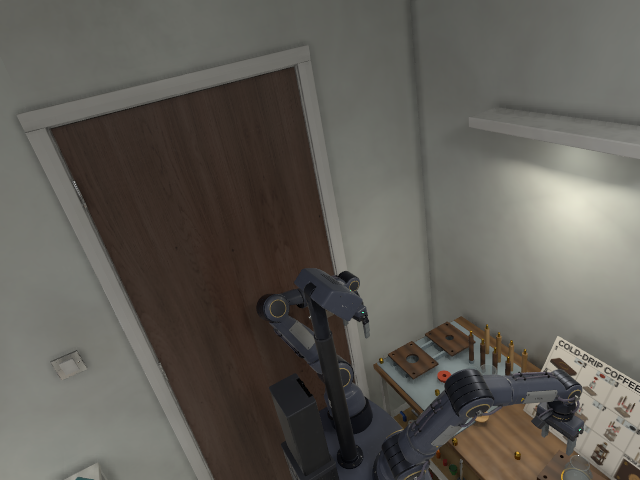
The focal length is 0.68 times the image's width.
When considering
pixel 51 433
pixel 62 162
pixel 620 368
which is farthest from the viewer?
pixel 51 433

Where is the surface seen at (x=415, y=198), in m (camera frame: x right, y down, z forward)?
(0.429, -0.187, 1.990)

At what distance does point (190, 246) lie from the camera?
157.4 cm

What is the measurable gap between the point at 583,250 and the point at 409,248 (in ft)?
2.664

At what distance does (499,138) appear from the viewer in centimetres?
150.4

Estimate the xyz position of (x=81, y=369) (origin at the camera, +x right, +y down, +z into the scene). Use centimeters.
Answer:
(-82.7, 44.9, 153.4)

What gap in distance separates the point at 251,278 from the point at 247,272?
3.3 centimetres

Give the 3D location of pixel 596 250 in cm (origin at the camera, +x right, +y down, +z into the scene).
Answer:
(83.3, 3.2, 133.4)

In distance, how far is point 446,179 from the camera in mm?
1828

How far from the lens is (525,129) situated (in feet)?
4.098

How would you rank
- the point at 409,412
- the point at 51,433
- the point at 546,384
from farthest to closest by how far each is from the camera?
the point at 409,412
the point at 51,433
the point at 546,384

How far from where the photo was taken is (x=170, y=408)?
5.756 ft

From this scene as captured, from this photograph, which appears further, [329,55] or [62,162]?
[329,55]

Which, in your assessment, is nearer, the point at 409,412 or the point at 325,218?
the point at 325,218

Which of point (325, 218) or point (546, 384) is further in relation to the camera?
point (325, 218)

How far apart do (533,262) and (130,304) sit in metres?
1.428

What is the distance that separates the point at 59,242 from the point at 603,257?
1654 millimetres

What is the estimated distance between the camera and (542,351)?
5.576 ft

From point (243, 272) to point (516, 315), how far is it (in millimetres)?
1090

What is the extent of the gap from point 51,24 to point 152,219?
0.608 meters

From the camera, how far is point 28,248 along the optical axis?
1.335m

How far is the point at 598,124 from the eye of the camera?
115.6 centimetres

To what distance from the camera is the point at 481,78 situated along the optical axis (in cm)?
147.8
